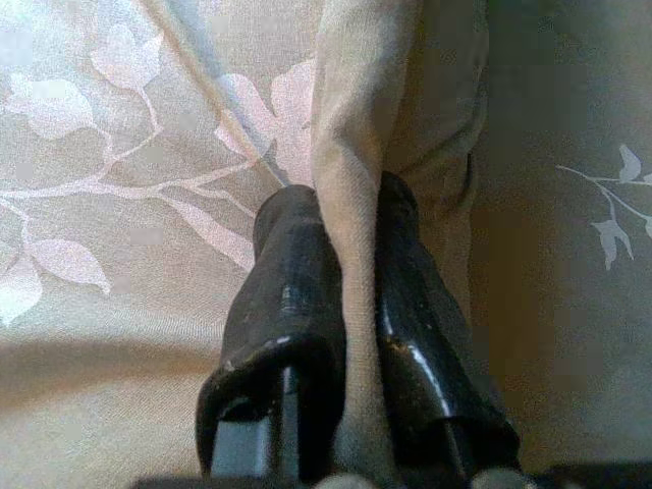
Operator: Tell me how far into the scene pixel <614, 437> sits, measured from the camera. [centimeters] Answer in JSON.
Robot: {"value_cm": 18.0}
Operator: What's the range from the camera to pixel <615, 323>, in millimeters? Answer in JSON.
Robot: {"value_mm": 192}
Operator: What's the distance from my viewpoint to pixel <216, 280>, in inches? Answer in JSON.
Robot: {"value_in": 3.7}
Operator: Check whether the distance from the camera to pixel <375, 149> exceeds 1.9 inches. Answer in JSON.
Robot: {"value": true}
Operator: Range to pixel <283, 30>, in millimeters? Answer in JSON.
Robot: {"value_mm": 107}
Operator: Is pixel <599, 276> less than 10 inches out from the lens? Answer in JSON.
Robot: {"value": true}
